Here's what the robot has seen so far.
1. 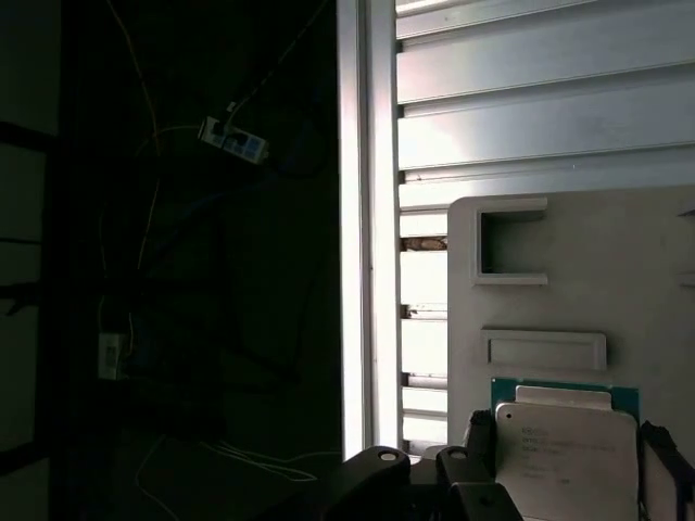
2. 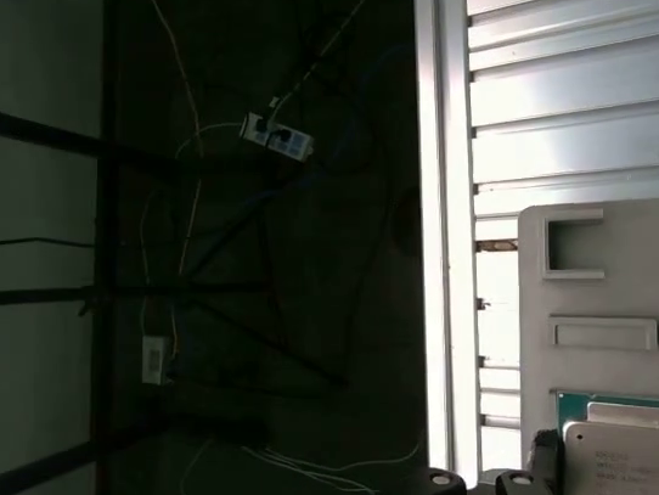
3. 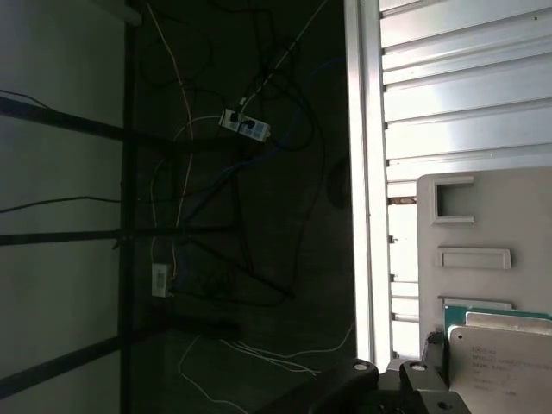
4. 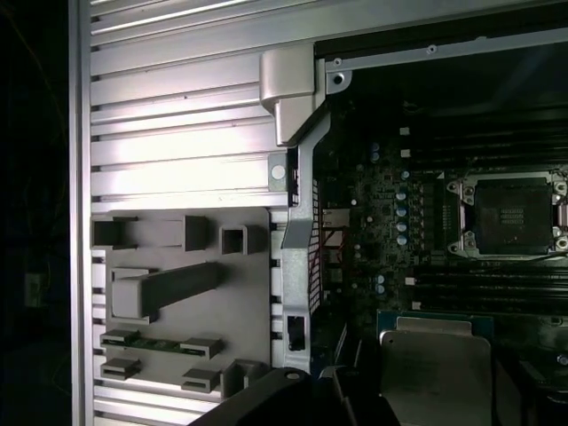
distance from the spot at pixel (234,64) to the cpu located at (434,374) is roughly 14 in
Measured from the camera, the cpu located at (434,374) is 5 in away.
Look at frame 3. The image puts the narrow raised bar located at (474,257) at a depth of 11 in.
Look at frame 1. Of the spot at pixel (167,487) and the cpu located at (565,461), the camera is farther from the spot at pixel (167,487).
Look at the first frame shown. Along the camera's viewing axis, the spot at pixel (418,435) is 9 in out.
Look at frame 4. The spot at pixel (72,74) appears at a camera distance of 17 in.
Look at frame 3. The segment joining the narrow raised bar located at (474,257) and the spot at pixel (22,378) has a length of 53 in.
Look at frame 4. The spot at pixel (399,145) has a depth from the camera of 12 in.
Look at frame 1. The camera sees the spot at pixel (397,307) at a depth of 9 in.
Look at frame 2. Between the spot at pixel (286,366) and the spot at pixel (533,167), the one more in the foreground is the spot at pixel (533,167).
